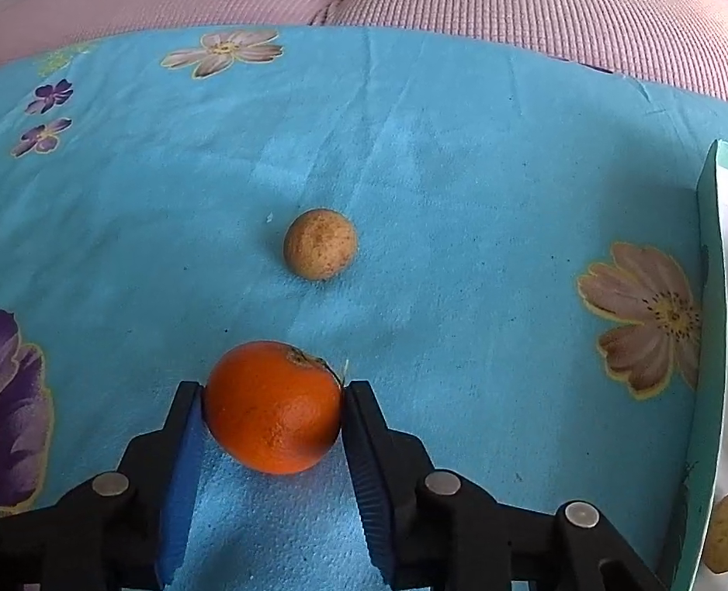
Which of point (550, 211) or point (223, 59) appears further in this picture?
point (223, 59)

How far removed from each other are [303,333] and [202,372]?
1.40 inches

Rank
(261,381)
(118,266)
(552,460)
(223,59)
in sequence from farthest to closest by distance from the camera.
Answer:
1. (223,59)
2. (118,266)
3. (552,460)
4. (261,381)

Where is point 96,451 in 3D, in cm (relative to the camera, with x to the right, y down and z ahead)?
(-8.0, 5.0, 12.4)

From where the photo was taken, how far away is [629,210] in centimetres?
19.1

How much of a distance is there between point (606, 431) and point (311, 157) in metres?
0.17

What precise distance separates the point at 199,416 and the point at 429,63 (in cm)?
24.8

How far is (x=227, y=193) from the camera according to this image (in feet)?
0.66

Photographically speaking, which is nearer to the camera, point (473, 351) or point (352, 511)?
point (352, 511)

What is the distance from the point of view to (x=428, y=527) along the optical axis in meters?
0.08

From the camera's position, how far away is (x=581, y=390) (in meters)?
0.14

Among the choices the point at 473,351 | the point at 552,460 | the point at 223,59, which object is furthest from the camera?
the point at 223,59

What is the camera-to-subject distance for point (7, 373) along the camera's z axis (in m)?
0.14

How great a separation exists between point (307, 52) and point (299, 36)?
0.03m

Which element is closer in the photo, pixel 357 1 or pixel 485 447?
pixel 485 447

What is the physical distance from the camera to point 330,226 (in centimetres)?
16.3

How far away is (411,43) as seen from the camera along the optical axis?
285 millimetres

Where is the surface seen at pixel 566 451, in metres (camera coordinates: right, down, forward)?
(0.062, 0.046, 0.129)

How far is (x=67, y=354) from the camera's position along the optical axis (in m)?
0.15

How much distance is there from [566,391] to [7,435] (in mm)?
186

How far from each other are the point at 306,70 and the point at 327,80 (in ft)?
0.07

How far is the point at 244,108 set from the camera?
243 mm

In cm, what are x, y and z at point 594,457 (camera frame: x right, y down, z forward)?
(7.1, 4.8, 12.6)
